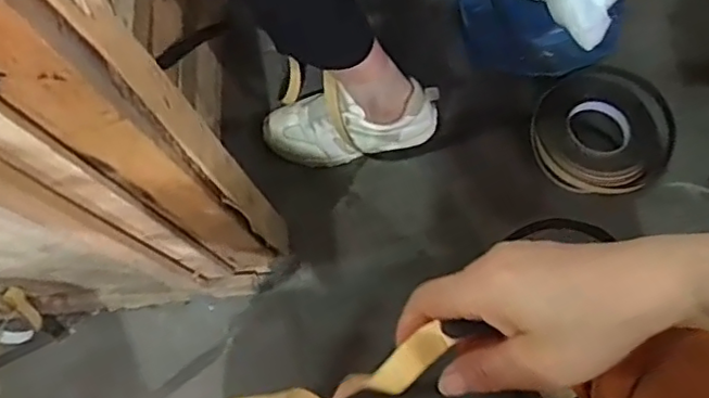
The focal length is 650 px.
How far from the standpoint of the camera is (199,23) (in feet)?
2.799

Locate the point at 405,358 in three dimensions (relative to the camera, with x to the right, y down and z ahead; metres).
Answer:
(0.025, 0.077, 0.315)

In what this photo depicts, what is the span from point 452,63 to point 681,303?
0.636 m

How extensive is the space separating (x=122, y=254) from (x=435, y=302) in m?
0.414

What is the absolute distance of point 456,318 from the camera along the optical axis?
0.304m

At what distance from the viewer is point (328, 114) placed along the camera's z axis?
0.822 metres

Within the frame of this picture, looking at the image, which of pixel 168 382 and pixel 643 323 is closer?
pixel 643 323

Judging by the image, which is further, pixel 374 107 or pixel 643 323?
pixel 374 107

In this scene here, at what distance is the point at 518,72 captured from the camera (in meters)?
0.854

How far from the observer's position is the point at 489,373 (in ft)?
0.982

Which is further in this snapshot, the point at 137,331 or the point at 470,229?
the point at 137,331

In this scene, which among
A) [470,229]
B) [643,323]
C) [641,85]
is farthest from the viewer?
[641,85]

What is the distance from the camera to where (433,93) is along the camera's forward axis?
80.3 centimetres

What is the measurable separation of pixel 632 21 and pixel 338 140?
0.467 metres

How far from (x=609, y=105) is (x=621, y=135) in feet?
0.140

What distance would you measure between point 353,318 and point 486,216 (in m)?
0.206

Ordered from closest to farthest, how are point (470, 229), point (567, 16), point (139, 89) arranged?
point (139, 89), point (567, 16), point (470, 229)

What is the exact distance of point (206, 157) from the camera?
1.740 ft

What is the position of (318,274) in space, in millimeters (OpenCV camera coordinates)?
(-44, 95, 833)

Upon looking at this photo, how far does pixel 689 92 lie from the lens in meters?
0.844

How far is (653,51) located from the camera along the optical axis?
0.883 meters

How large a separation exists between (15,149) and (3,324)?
476 millimetres

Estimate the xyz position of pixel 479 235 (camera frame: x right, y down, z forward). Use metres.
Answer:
(0.148, 0.044, 0.762)
